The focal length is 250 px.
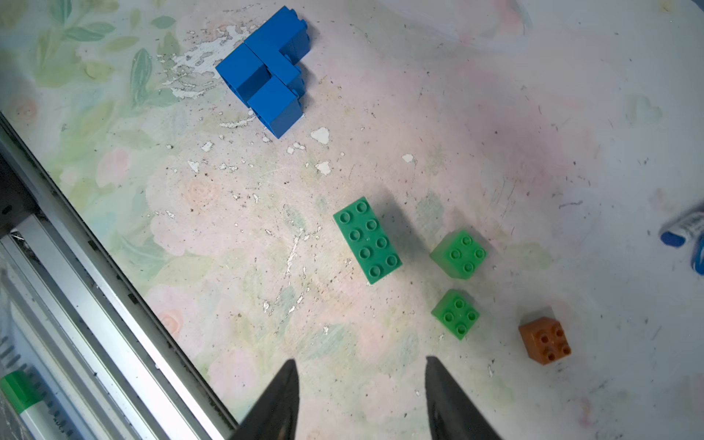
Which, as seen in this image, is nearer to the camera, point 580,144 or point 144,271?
point 144,271

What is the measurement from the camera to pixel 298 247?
26.6 cm

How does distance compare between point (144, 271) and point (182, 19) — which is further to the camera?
point (182, 19)

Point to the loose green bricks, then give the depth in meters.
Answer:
[367,240], 0.209 meters

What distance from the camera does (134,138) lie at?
0.910ft

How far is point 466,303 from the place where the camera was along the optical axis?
24.3cm

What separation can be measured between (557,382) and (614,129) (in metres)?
0.273

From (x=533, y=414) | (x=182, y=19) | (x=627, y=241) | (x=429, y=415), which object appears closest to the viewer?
(x=429, y=415)

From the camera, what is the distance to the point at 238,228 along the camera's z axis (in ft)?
0.877

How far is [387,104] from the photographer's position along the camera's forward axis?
0.938 feet

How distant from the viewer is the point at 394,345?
0.839 feet

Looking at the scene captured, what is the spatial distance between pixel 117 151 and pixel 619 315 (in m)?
0.571

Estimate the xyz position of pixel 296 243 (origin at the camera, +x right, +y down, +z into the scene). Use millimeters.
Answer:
(-63, 17, 266)

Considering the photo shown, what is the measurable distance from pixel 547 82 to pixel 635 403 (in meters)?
0.336

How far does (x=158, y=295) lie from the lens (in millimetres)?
259

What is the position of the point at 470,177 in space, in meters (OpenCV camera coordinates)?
(0.129, -0.052, 0.277)

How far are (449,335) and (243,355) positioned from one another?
0.699ft

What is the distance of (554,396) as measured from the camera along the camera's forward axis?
0.253 m
